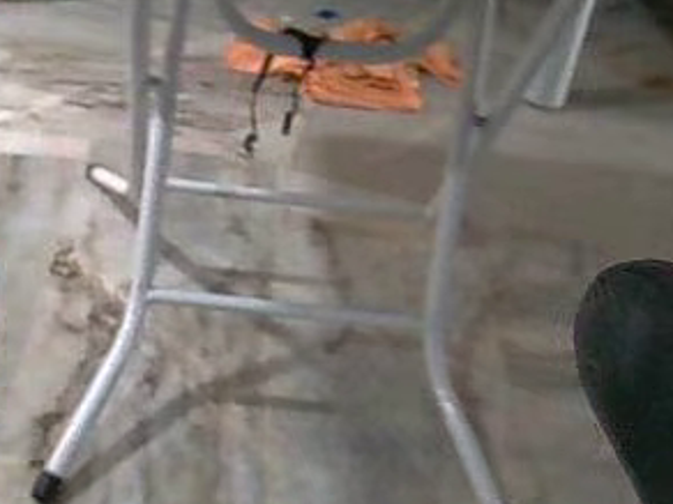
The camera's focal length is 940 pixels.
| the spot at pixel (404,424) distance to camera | 44 inches |
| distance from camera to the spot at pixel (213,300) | 41 inches |
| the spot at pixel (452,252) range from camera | 41 inches |
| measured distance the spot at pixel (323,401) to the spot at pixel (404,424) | 4 inches |
